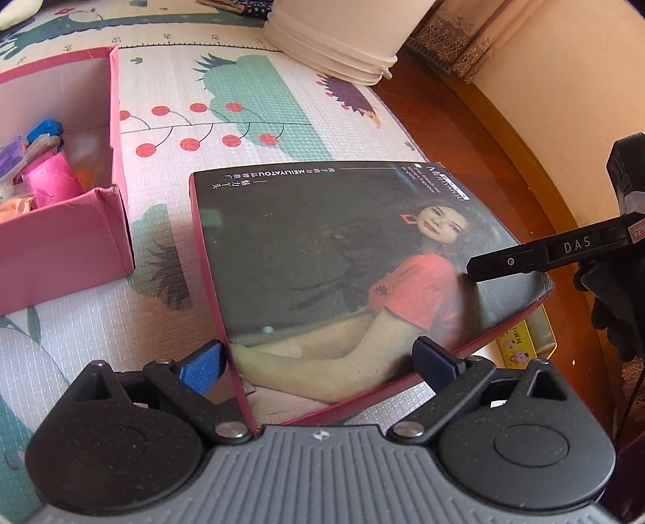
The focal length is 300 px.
the dark box lid at pixel [322, 250] depth from viewpoint: 6.8 inches
the pink box at pixel [113, 120] distance from viewpoint: 5.8 inches
distance from camera to the yellow tin at pixel [520, 343]: 14.0 inches
range to the play mat at pixel [241, 100]: 14.7 inches
the white bucket at pixel [343, 36] vs pixel [464, 63] nearer: The white bucket at pixel [343, 36]
pixel [417, 117] distance from viewpoint: 25.2 inches
pixel [179, 40] range from camera: 15.5 inches
pixel [480, 142] camera depth: 32.9 inches
